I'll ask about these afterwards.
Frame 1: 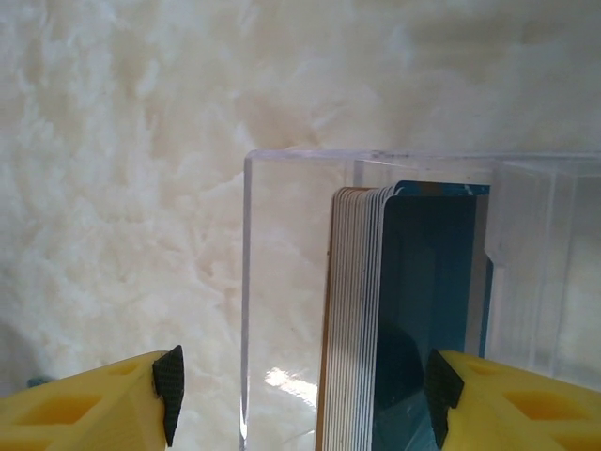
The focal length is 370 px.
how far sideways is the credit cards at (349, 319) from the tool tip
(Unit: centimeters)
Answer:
1.2 centimetres to the right
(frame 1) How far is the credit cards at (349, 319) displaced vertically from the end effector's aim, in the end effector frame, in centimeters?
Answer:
0.8 centimetres up
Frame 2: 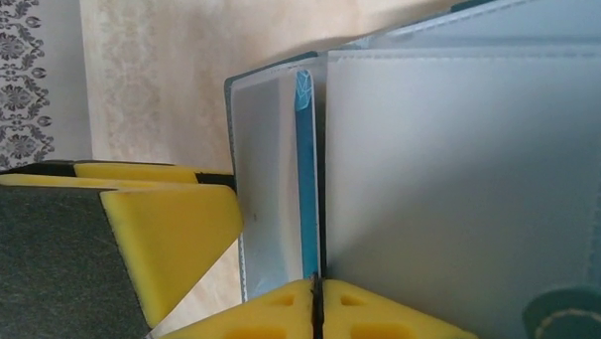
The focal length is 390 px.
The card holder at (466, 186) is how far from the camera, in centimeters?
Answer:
6.8 centimetres
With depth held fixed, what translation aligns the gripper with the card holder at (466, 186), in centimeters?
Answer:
2.5 centimetres to the right, then 3.7 centimetres up
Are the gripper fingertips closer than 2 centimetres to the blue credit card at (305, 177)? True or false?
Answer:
false
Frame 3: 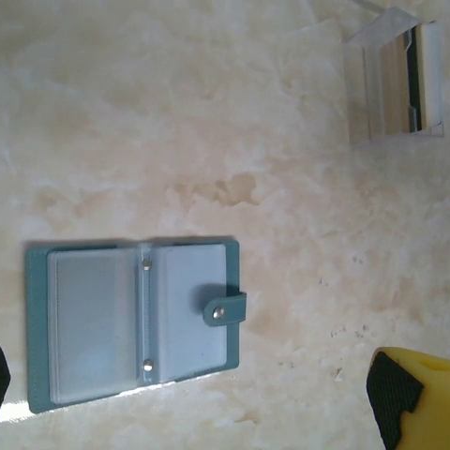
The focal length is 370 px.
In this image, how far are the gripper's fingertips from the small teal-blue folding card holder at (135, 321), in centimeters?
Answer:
16.4 centimetres
